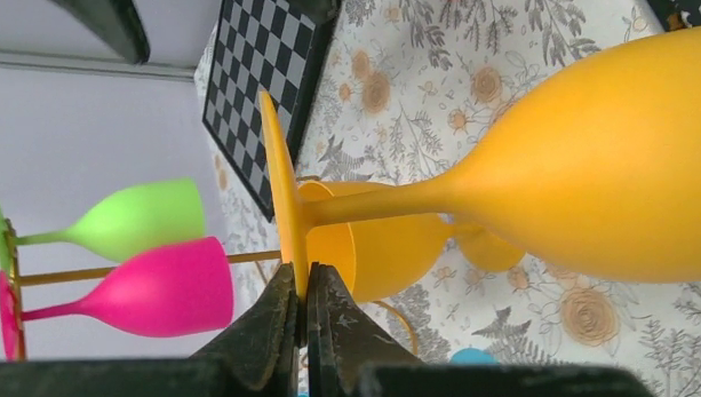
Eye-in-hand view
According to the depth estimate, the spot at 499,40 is 39.0 cm from the camera.
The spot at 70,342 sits 68.4 cm from the camera.
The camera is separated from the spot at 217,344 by 8.4 cm.
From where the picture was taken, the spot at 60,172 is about 77.6 cm away.
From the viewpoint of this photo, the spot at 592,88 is 14.0 cm away.
